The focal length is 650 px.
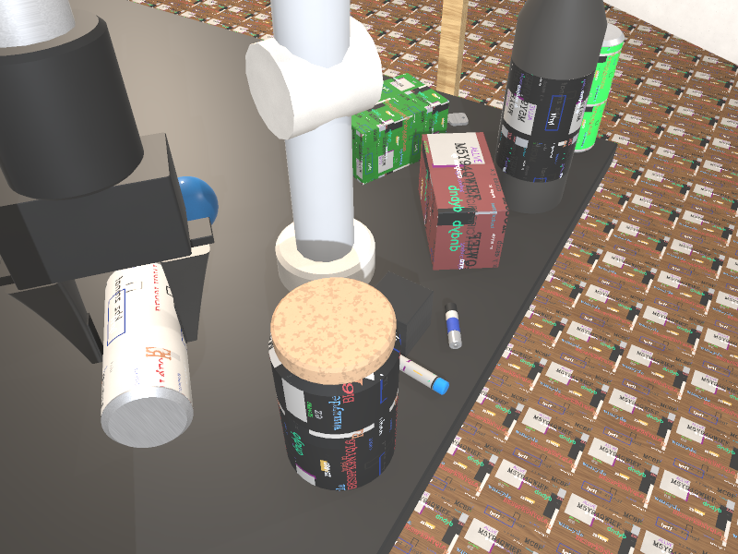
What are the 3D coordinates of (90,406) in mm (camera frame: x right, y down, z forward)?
(-217, 101, 509)

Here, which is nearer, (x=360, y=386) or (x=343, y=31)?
(x=360, y=386)

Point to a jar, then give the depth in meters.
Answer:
(337, 380), 0.367 meters

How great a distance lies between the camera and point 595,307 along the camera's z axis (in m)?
1.853

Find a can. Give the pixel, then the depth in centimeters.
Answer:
(143, 361), 39.6 centimeters

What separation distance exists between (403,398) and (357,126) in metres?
0.295

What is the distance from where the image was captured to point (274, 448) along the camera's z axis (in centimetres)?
48.3

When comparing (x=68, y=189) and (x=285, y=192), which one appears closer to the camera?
(x=68, y=189)

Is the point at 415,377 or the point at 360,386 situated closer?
the point at 360,386

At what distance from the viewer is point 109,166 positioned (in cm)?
32.8

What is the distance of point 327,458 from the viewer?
16.64 inches

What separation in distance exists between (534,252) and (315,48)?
0.307 m

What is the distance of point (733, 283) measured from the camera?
191.6 centimetres

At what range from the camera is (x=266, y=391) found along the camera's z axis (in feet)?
1.702

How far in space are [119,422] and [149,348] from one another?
4.7 cm

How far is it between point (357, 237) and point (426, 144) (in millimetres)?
122

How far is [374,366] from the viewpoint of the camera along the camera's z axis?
0.372 metres

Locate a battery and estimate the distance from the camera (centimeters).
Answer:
(453, 326), 55.2 centimeters

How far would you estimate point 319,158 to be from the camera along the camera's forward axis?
494mm

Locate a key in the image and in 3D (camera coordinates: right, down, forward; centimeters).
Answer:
(458, 119), at (10.8, -19.1, 79.1)

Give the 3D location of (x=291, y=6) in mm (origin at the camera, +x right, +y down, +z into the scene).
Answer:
(-49, -170, 412)
